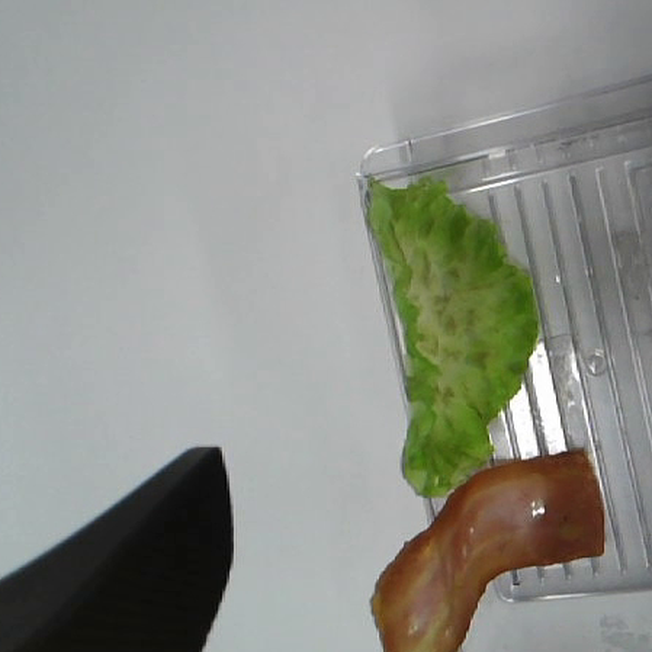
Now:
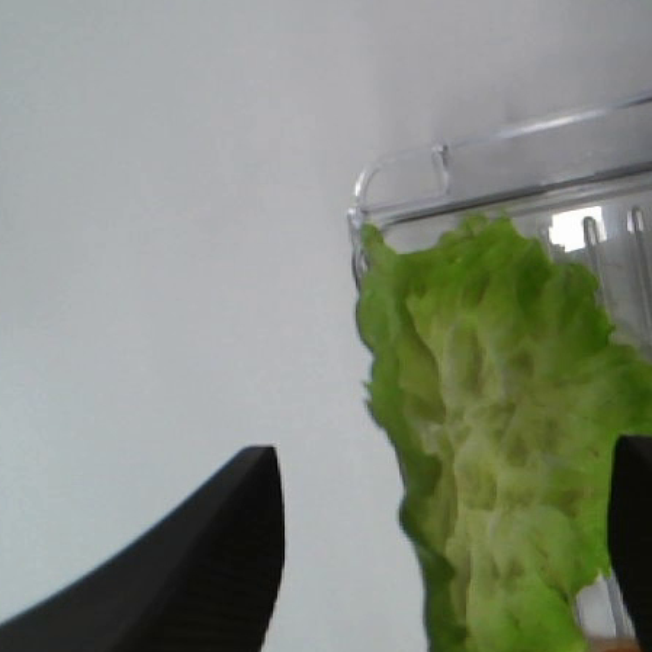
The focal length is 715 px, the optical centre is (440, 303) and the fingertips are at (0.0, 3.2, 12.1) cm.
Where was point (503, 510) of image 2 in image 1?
[442, 358]
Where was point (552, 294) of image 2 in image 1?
[470, 236]
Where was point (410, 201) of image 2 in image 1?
[391, 169]
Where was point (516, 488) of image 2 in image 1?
[450, 347]
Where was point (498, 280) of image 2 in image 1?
[438, 225]
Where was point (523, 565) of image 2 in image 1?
[454, 391]
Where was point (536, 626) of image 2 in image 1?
[462, 431]
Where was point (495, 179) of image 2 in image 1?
[438, 157]
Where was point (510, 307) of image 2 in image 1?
[445, 243]
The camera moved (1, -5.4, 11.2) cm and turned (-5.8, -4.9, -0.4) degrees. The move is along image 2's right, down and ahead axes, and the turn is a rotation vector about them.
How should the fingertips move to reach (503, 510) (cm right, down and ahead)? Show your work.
In image 1: (442, 358)
Lens distortion: small
With the camera's turn undone = (442, 358) rotated by (5.8, 4.9, 0.4) degrees = (503, 286)
Disparity in y = 286 - 510 = -224 px
Pixels from centre = 286 - 303 = -17 px
Depth = (focal length × move down - pixels from centre × move ahead) / disparity = (715 × (-5.4) - (-17) × 11.2) / (-224) = (-3861 - (-190.4)) / (-224) = -3670.6 / (-224) = 16.4 cm
Right of the camera = (x - centre x) × depth / focal length = (503 - 440) × 16.4 / 715 = 1.4 cm
Down from the camera = (y - centre y) × depth / focal length = (510 - 303) × 16.4 / 715 = 4.7 cm
Offset = (right, down, depth) - fingertips = (1.4, 4.7, 16.4) - (0.0, 3.2, 12.1) = (1.4, 1.5, 4.3) cm
Would the fingertips close on that exact spot? no
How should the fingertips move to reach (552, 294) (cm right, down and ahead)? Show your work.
In image 1: (470, 236)
Lens distortion: small
With the camera's turn undone = (470, 236) rotated by (5.8, 4.9, 0.4) degrees = (533, 162)
Disparity in y = 162 - 294 = -132 px
Pixels from centre = 162 - 303 = -141 px
Depth = (focal length × move down - pixels from centre × move ahead) / disparity = (715 × (-5.4) - (-141) × 11.2) / (-132) = (-3861 - (-1579.2)) / (-132) = -2281.8 / (-132) = 17.3 cm
Right of the camera = (x - centre x) × depth / focal length = (552 - 440) × 17.3 / 715 = 2.7 cm
Down from the camera = (y - centre y) × depth / focal length = (294 - 303) × 17.3 / 715 = -0.2 cm
Offset = (right, down, depth) - fingertips = (2.7, -0.2, 17.3) - (0.0, 3.2, 12.1) = (2.7, -3.4, 5.2) cm
Would the fingertips close on that exact spot? no
